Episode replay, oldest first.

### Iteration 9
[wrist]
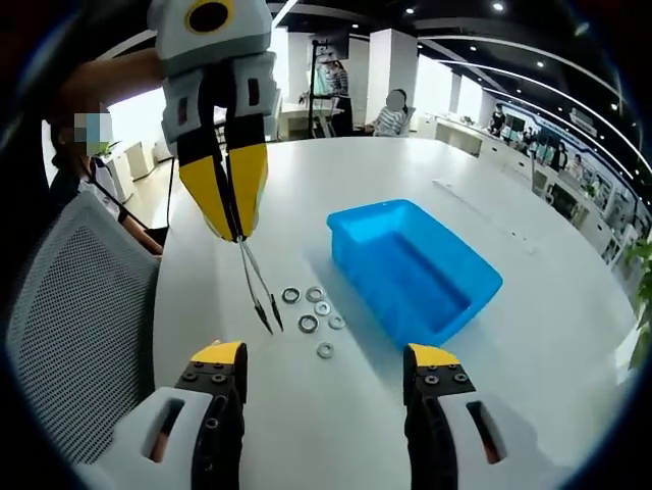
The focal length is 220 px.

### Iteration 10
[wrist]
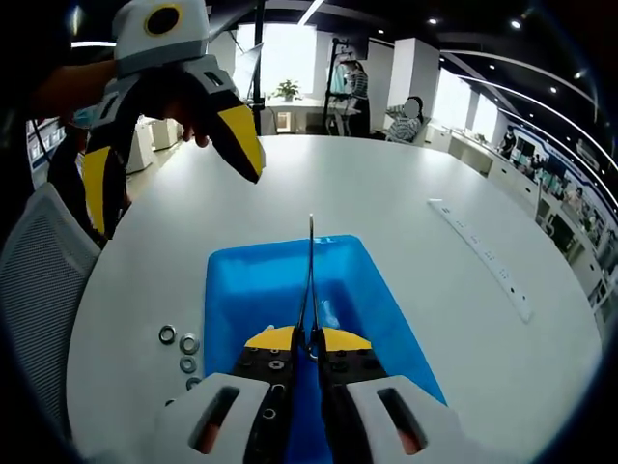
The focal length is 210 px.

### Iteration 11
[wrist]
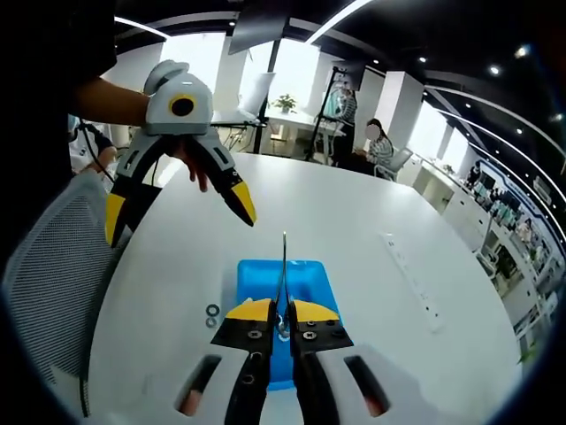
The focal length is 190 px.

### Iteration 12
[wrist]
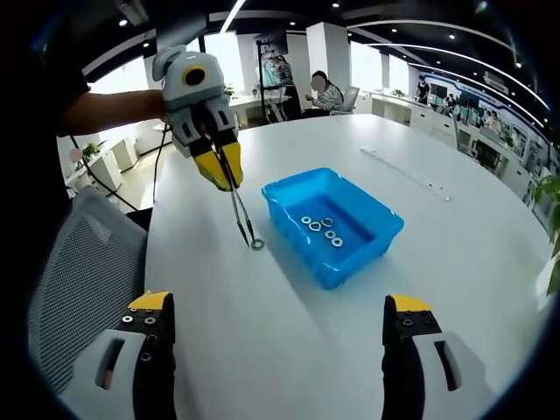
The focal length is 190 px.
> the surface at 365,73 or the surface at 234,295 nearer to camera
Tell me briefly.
The surface at 234,295 is closer to the camera.
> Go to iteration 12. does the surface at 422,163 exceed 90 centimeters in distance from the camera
no
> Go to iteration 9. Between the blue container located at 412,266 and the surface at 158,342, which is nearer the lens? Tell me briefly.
Going with the surface at 158,342.
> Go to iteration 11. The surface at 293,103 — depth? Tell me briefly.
Depth: 271.5 centimeters.
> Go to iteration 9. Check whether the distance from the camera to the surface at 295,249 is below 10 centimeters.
no
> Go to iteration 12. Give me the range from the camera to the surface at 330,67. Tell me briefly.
Estimated at 304.5 centimeters.
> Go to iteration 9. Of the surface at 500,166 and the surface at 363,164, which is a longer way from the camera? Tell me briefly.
Farther: the surface at 500,166
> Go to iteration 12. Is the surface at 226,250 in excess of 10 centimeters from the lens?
yes
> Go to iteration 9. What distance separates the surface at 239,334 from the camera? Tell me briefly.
Estimated at 17.5 centimeters.
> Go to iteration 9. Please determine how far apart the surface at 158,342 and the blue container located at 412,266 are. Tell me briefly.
Roughly 29.7 centimeters in a straight line.
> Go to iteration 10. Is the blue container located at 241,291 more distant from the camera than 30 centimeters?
no
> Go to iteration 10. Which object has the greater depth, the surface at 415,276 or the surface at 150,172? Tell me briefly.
The surface at 150,172 is further away.
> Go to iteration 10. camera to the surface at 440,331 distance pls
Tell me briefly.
15.4 centimeters, roughly.
